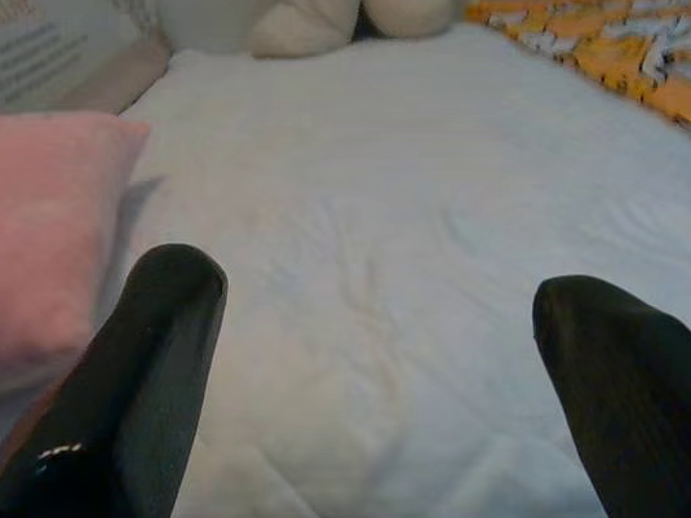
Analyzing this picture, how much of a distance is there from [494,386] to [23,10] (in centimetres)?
88.9

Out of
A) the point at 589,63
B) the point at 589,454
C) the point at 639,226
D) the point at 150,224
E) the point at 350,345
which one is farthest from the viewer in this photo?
the point at 589,63

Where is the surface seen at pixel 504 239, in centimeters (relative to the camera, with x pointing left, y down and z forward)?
(-14.1, -1.7, 46.9)

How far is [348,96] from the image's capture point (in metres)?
0.866

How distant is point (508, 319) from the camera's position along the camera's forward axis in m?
0.386

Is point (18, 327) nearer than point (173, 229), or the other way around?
point (18, 327)

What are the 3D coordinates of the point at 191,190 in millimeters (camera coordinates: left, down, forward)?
(183, -81, 627)

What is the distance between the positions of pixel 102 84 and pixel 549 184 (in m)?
0.824

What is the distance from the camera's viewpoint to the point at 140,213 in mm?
592

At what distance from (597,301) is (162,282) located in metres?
0.072

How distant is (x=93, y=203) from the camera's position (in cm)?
43.1

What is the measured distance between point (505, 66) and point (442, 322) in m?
0.676

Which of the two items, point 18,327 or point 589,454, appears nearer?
point 589,454

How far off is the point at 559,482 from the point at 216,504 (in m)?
0.203

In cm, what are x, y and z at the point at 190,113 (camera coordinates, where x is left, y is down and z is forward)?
(26.1, -24.6, 88.2)

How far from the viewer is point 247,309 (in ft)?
1.391

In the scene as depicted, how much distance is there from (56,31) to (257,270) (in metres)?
0.700

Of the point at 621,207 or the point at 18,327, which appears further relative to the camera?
the point at 621,207

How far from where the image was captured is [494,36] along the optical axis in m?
1.098

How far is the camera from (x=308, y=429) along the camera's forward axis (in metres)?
0.335

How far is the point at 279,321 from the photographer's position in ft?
1.343

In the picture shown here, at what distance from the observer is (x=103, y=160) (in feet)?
1.605

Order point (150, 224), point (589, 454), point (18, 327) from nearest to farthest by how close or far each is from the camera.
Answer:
point (589, 454), point (18, 327), point (150, 224)
